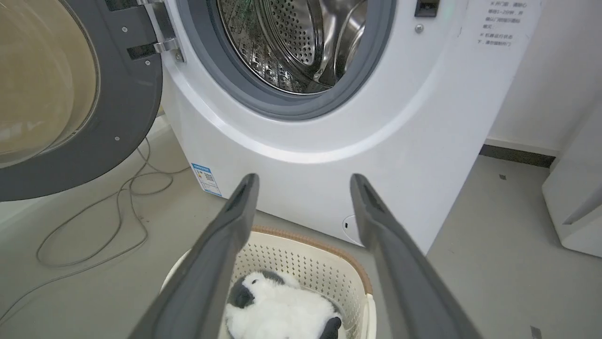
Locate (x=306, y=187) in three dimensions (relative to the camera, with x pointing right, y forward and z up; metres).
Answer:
(0.014, 0.475, -0.041)

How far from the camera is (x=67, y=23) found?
1.003 feet

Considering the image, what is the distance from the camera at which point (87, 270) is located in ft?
1.840

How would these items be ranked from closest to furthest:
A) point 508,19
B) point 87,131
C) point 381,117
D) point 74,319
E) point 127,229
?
point 508,19 → point 381,117 → point 87,131 → point 74,319 → point 127,229

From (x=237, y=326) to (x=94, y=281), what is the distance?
42.9 cm

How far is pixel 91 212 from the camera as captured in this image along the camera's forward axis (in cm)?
72.5

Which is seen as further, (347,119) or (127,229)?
(127,229)

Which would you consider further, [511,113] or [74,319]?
[511,113]

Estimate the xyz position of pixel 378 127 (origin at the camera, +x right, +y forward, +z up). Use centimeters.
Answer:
(11.7, 34.3, 5.9)

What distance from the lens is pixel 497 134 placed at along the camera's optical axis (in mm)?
711

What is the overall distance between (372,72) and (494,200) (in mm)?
586

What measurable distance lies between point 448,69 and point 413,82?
4.3 cm

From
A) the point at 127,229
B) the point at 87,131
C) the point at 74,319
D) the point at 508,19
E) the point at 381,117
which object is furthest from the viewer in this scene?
the point at 127,229

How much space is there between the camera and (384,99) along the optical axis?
0.316m

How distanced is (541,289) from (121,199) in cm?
114.6

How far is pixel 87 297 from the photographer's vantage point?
19.91 inches

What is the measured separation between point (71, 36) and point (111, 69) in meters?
0.065

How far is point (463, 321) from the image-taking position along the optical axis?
0.170 feet

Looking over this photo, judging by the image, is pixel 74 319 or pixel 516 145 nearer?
pixel 74 319

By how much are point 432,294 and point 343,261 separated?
34.9 centimetres

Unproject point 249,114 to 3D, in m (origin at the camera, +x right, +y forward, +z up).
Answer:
(-0.098, 0.446, 0.102)

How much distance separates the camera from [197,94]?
0.474 m

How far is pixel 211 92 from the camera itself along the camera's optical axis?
1.492 ft
